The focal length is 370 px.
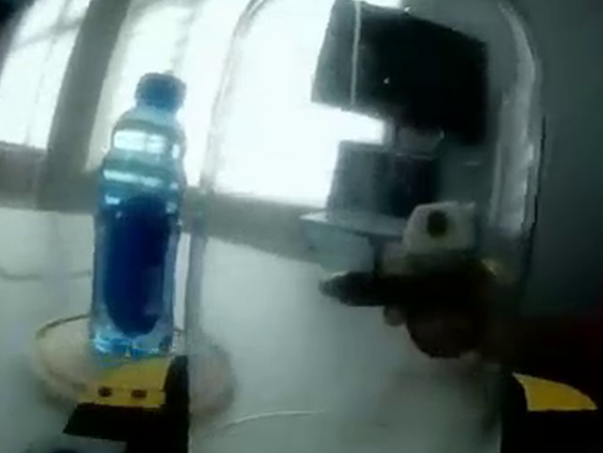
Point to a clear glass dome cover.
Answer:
(375,206)

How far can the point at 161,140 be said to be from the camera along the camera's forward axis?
0.759 ft

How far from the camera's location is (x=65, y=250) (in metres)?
0.598

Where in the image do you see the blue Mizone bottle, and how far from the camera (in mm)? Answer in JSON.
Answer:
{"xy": [142, 223], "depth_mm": 230}

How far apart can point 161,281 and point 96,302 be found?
0.178ft

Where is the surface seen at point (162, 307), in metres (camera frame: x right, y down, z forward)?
(-0.100, 0.058, 0.248)

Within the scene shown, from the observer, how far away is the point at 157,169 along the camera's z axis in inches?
9.09

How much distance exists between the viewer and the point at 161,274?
9.59 inches

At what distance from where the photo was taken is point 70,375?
19.9 cm

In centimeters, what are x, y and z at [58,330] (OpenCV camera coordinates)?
(-21.0, 8.9, 25.6)

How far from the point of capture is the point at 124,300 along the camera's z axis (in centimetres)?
23.3

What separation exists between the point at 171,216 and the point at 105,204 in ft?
0.159

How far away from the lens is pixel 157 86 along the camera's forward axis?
9.27 inches

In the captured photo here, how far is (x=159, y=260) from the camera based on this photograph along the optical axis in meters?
0.241
